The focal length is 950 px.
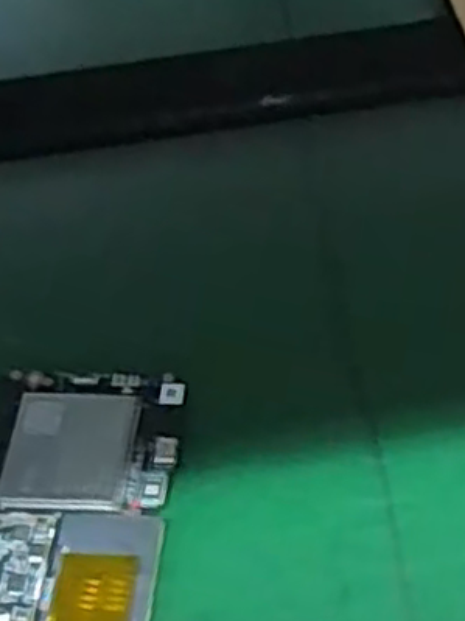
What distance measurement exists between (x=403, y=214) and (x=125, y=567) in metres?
0.175

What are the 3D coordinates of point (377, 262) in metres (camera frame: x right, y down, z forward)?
(0.056, -0.019, 0.366)

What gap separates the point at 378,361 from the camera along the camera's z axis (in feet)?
1.099

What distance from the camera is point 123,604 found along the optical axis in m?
0.292

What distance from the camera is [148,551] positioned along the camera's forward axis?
300 mm

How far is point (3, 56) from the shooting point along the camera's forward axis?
57.6cm

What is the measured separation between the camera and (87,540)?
304 millimetres

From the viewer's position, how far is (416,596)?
284 mm

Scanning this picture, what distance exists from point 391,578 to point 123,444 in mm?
99

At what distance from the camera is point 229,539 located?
30.1cm

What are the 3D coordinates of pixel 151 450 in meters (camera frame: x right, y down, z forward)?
(-0.026, 0.047, 0.321)

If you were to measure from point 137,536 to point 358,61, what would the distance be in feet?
0.752

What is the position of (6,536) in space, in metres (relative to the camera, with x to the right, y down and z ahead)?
(-0.070, 0.072, 0.311)

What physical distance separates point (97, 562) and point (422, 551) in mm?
101

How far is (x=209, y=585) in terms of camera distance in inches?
11.47

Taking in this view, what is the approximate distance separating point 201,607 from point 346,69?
0.242 meters

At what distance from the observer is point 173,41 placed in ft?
1.928
